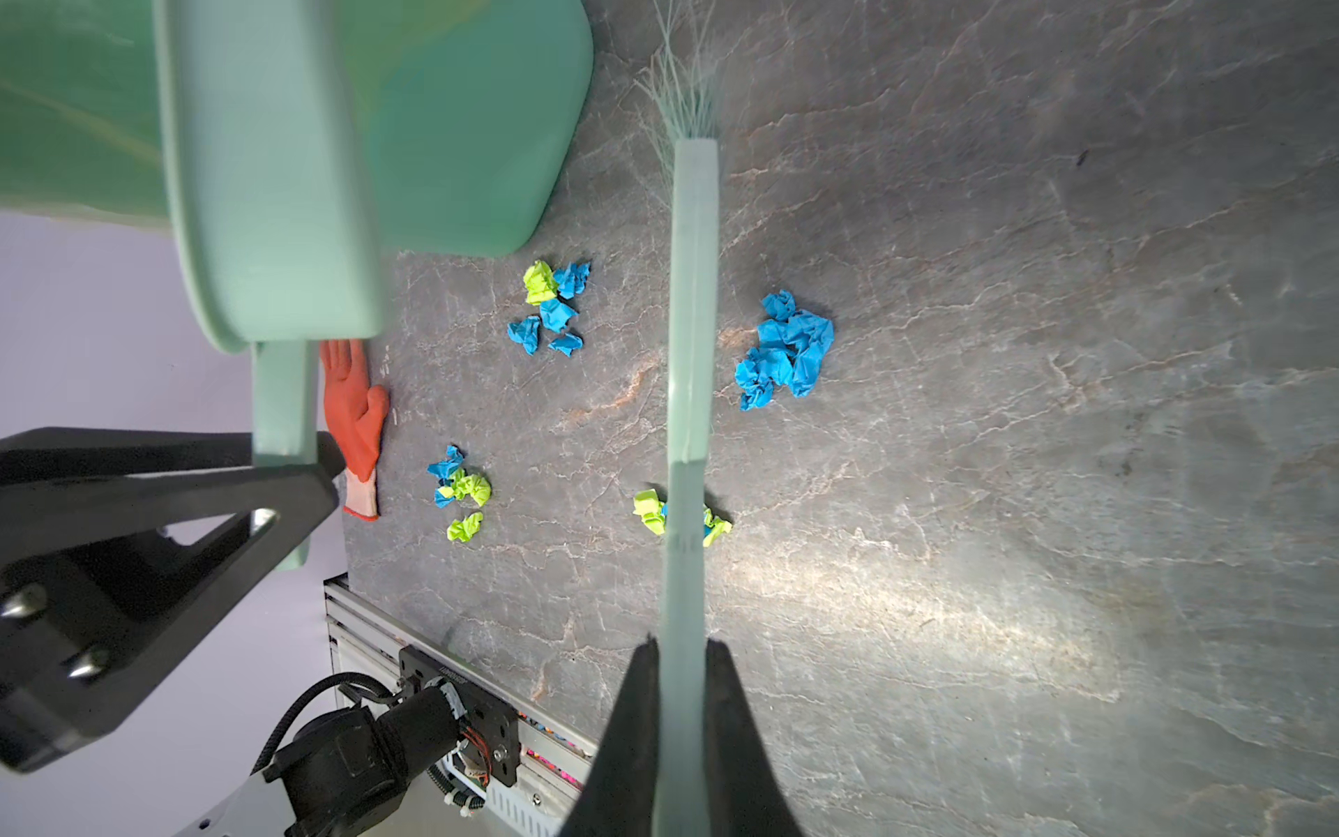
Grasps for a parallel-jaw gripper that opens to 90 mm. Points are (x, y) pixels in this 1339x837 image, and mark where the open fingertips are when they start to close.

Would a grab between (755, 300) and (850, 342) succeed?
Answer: Yes

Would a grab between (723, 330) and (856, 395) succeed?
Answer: Yes

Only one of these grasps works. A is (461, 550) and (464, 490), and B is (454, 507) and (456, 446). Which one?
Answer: B

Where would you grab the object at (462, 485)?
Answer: [[448, 442], [467, 513]]

